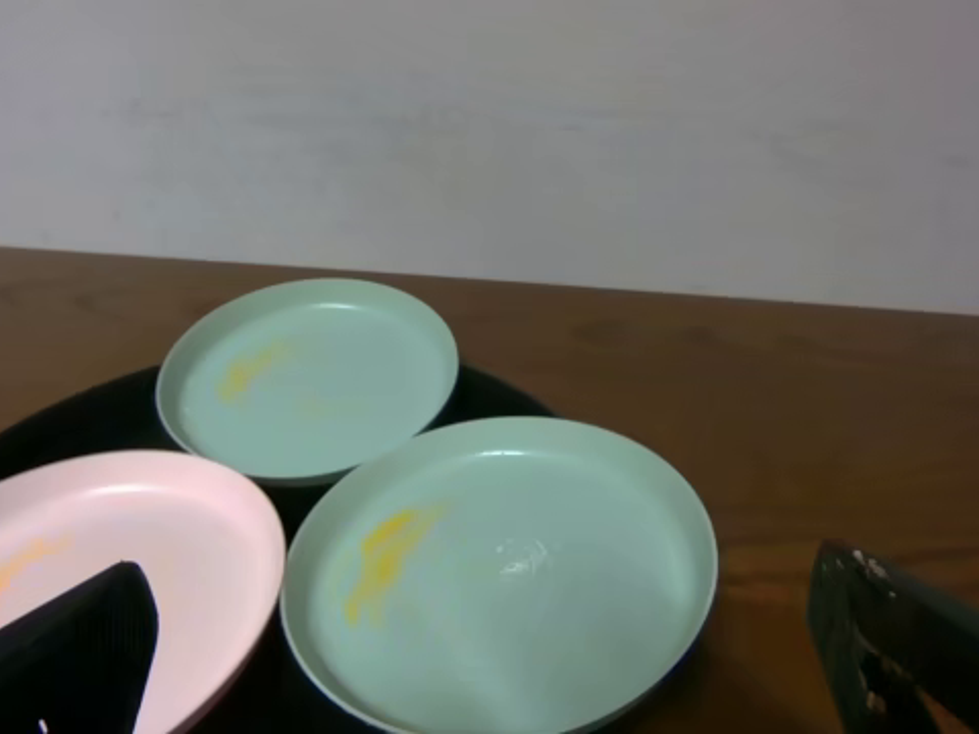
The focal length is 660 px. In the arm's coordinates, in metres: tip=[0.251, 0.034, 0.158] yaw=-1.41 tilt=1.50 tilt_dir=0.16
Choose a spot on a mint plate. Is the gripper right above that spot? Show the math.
Mint plate: at (502, 571)
Spot straight below the gripper: below the image
Error right in the image ≈ 0.018 m
Error up in the image ≈ 0.152 m
Image right, in the arm's axes = (cos(yaw), sin(yaw)) = (cos(-1.41), sin(-1.41)) = (0.160, -0.987)
Image up, in the arm's axes = (-sin(yaw), cos(yaw)) = (0.987, 0.160)
Move = error right × image right + error up × image up = 0.018 × (0.160, -0.987) + 0.152 × (0.987, 0.160) = (0.153, 0.007) m
New position = tip + move = (0.251, 0.034) + (0.153, 0.007) = (0.404, 0.041) m
Length of the move = √(0.153² + 0.007²) = 0.153 m
Lined up (within 0.02 m)? 0.153 ≥ 0.02, so no
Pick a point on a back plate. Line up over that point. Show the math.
Back plate: at (308, 378)
Spot straight below the gripper: below the image
Error right in the image ≈ -0.100 m
Error up in the image ≈ 0.300 m
Image right, in the arm's axes = (cos(yaw), sin(yaw)) = (cos(-1.41), sin(-1.41)) = (0.160, -0.987)
Image up, in the arm's axes = (-sin(yaw), cos(yaw)) = (0.987, 0.160)
Move = error right × image right + error up × image up = -0.100 × (0.160, -0.987) + 0.300 × (0.987, 0.160) = (0.280, 0.147) m
New position = tip + move = (0.251, 0.034) + (0.280, 0.147) = (0.531, 0.181) m
Length of the move = √(0.280² + 0.147²) = 0.316 m
Lined up before the move (within 0.02 m)? 0.316 ≥ 0.02, so no
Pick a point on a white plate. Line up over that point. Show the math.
White plate: at (41, 571)
Spot straight below the gripper: below the image
Error right in the image ≈ -0.195 m
Error up in the image ≈ 0.151 m
Image right, in the arm's axes = (cos(yaw), sin(yaw)) = (cos(-1.41), sin(-1.41)) = (0.160, -0.987)
Image up, in the arm's axes = (-sin(yaw), cos(yaw)) = (0.987, 0.160)
Move = error right × image right + error up × image up = -0.195 × (0.160, -0.987) + 0.151 × (0.987, 0.160) = (0.118, 0.217) m
New position = tip + move = (0.251, 0.034) + (0.118, 0.217) = (0.369, 0.251) m
Length of the move = √(0.118² + 0.217²) = 0.247 m
Lined up before the move (within 0.02 m)? 0.247 ≥ 0.02, so no
